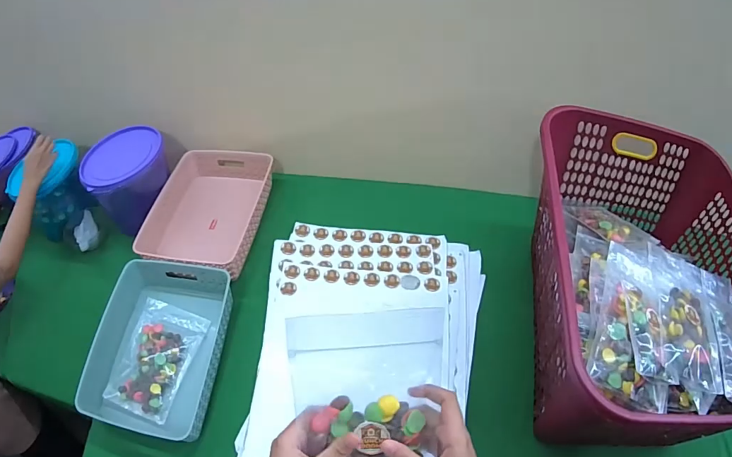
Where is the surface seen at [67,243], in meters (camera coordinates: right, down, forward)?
(-0.711, 0.021, 0.858)

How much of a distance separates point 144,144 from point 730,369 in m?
1.151

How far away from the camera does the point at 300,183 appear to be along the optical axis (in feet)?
3.198

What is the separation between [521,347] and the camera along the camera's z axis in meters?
0.736

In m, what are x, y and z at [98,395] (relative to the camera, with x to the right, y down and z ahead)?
(-0.469, 0.285, 0.612)

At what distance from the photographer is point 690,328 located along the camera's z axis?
1.468ft

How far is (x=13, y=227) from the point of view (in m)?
0.634

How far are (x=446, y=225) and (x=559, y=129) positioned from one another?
331 mm

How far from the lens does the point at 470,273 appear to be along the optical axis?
84.9 centimetres

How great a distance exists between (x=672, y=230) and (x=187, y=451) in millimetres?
1047

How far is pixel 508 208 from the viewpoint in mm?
925

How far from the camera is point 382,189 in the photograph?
94.1 centimetres

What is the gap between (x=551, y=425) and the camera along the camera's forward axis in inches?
22.33

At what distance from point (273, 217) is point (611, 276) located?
0.685m

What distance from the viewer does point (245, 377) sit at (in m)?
0.691

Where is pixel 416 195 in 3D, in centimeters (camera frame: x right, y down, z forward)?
(11.0, -7.3, 95.0)

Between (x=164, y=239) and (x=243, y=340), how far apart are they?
322 mm

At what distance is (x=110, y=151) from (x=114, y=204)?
0.191 metres
